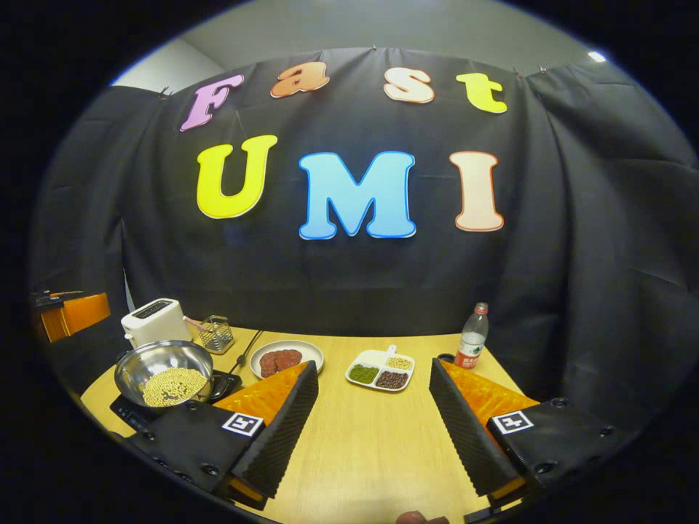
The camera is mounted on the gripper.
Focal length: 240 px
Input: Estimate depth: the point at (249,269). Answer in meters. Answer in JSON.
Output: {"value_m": 0.746}
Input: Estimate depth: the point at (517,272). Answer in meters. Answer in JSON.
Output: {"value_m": 0.649}
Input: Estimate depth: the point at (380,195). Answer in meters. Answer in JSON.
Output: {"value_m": 0.663}
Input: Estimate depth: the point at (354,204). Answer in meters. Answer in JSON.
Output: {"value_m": 0.674}
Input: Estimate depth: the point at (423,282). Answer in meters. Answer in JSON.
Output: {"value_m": 0.714}
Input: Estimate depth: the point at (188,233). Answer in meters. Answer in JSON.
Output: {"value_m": 0.730}
